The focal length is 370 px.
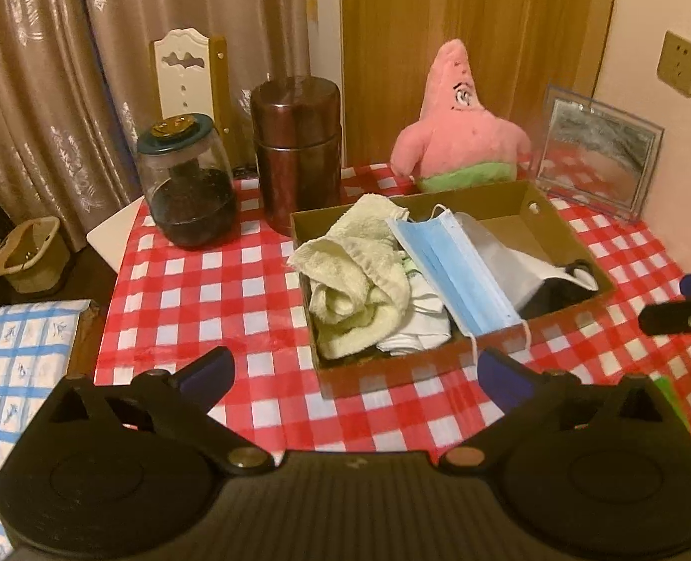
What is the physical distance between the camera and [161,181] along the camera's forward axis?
39.7 centimetres

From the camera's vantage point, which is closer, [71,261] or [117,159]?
[117,159]

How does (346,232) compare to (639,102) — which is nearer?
(346,232)

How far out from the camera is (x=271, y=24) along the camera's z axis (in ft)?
3.42

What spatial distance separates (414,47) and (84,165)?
4.918 ft

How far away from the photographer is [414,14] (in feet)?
1.38

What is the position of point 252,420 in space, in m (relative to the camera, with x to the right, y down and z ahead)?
(-0.089, 0.134, 0.332)

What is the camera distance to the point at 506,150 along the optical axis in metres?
0.46

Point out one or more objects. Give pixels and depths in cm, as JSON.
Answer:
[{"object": "cardboard box", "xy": [550, 225], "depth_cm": 43.6}, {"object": "checked worktop", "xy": [202, 294], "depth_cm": 43.1}]

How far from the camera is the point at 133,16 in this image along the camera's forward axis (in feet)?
2.98

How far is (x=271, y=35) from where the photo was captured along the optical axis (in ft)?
3.52

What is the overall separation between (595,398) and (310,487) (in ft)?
0.24

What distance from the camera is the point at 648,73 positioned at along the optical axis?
391mm

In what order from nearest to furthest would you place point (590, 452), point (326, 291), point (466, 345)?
1. point (590, 452)
2. point (466, 345)
3. point (326, 291)

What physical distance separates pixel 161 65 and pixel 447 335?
3.655ft

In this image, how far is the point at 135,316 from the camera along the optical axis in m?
0.41

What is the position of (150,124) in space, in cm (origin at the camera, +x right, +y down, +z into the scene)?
(-77.8, -60.4, 123.4)

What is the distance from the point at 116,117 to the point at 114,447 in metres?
1.56
